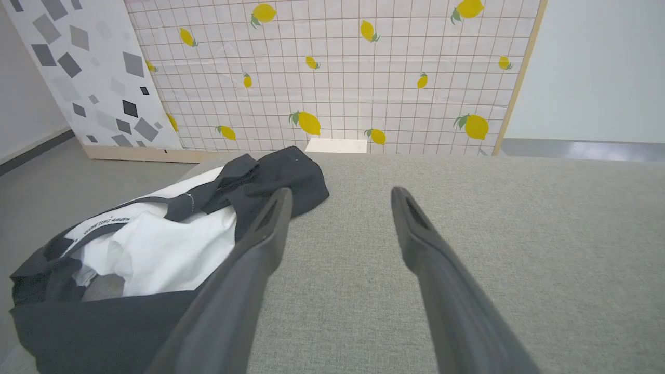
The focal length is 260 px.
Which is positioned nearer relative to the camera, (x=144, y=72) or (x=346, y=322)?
(x=346, y=322)

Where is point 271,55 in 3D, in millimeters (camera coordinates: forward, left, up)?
(844, 193, 403)

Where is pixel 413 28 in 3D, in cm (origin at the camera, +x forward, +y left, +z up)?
(74.4, -24.6, 43.8)

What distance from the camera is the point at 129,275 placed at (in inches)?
9.04

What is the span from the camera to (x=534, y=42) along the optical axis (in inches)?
28.17

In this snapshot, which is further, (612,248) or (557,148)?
(557,148)

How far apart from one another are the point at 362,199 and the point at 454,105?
693 mm

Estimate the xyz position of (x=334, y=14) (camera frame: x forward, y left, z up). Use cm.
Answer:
(75.1, -1.3, 48.4)

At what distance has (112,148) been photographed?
1183mm

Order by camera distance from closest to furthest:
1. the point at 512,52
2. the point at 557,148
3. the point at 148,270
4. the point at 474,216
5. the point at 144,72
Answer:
the point at 148,270 < the point at 474,216 < the point at 512,52 < the point at 144,72 < the point at 557,148

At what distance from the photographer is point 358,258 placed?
10.24 inches

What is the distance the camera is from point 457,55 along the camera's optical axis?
2.515ft

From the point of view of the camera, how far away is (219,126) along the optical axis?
1.032m

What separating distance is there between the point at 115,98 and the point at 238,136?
523 mm

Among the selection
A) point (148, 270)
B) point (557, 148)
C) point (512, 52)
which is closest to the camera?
point (148, 270)

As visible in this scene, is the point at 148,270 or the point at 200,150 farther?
the point at 200,150

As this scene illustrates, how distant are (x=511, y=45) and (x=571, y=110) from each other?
0.510 metres

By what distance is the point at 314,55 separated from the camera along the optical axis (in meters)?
0.826

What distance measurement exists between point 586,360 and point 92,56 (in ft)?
4.715

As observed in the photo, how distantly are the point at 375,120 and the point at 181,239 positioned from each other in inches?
31.51

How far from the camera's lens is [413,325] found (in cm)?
20.4

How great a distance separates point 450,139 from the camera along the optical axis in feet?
3.027

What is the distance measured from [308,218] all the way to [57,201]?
1319 mm
